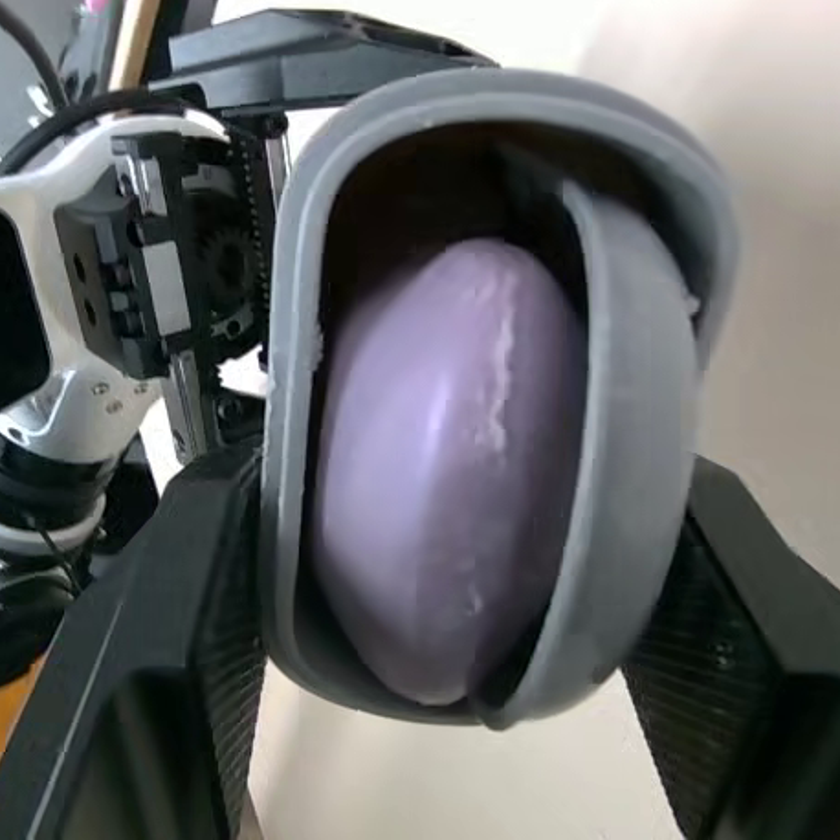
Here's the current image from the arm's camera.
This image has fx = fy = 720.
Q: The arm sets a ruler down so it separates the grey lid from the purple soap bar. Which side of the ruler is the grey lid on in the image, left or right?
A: right
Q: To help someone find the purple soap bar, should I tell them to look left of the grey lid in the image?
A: yes
